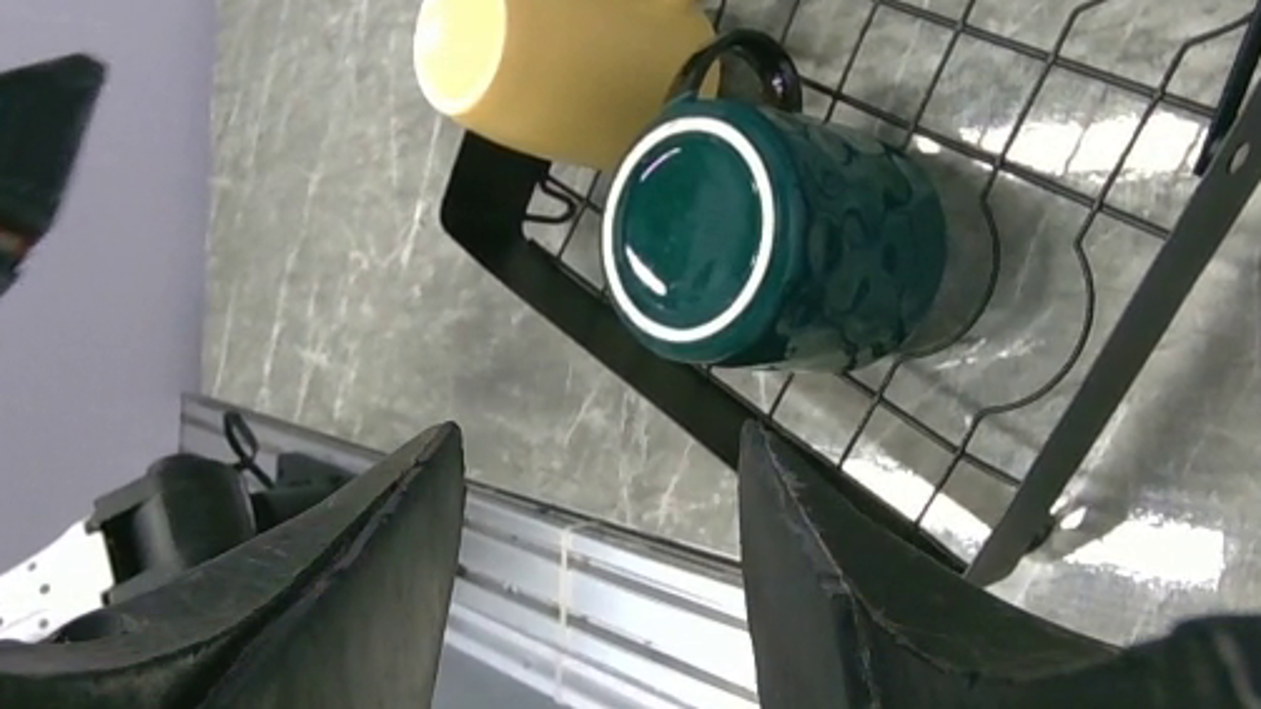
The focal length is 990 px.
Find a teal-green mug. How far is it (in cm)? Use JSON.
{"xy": [770, 239], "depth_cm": 27.9}
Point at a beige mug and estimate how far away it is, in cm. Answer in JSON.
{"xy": [552, 51], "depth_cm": 35.1}
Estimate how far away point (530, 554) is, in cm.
52.4
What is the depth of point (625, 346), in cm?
40.1
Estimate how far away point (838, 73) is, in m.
0.387
